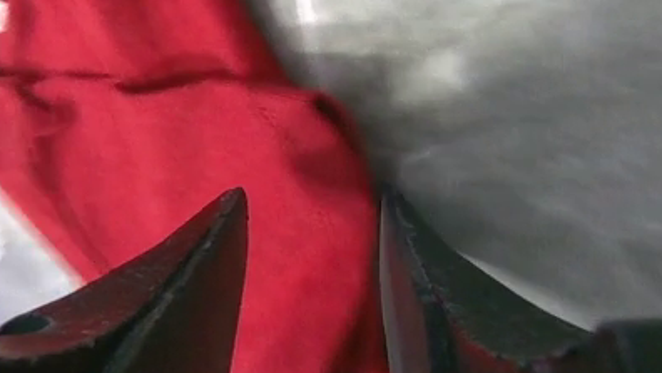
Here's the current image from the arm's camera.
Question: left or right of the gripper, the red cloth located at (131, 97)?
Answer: left

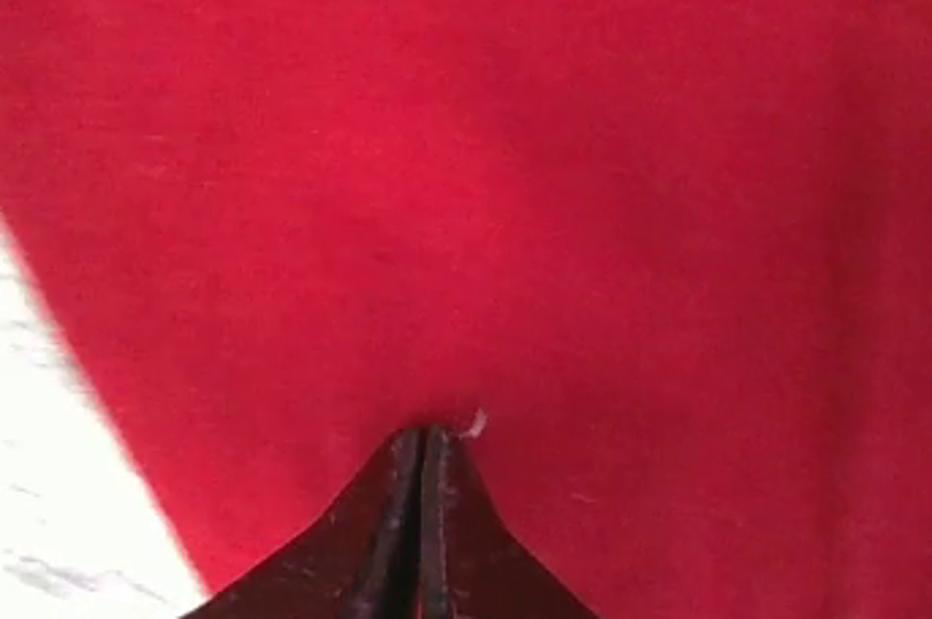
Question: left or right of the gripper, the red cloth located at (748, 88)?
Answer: right

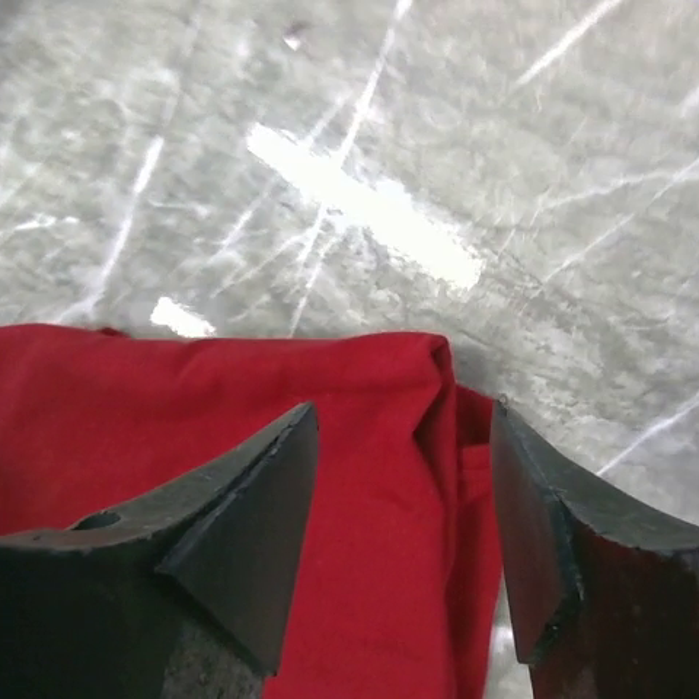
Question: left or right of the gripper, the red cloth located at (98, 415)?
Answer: left

